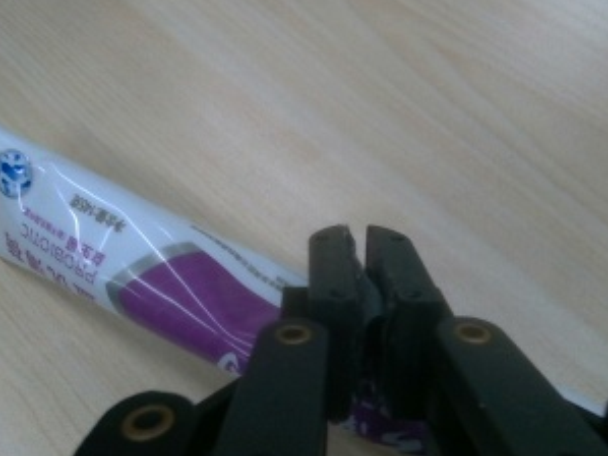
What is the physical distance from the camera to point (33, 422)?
13.1 centimetres

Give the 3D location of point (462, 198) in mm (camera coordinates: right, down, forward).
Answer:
(53, -10, 145)

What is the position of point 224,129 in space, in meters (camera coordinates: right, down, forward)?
(-0.028, -0.036, 0.161)

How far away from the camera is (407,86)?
161 millimetres

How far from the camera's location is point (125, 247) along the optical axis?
4.42 inches

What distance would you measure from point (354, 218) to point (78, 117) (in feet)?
0.36

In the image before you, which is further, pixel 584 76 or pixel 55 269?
pixel 584 76

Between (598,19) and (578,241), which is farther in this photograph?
(598,19)

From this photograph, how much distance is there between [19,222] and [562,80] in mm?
180

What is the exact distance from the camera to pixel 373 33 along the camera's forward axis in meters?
0.17

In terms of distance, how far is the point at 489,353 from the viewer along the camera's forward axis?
2.57 inches

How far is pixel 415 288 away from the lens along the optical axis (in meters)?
0.08

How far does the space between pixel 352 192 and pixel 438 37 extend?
72mm

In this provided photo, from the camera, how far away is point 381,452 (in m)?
0.12

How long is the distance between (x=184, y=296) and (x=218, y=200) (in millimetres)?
46

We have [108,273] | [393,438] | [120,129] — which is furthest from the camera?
[120,129]

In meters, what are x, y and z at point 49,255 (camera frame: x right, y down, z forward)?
(-0.071, 0.008, 0.125)

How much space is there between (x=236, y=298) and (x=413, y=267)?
0.04 metres

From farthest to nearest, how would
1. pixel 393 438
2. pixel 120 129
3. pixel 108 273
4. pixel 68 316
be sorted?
pixel 120 129 > pixel 68 316 > pixel 108 273 > pixel 393 438

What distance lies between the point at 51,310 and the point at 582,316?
0.539 ft

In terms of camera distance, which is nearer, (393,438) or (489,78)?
(393,438)

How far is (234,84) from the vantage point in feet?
0.55

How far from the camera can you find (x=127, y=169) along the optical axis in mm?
158
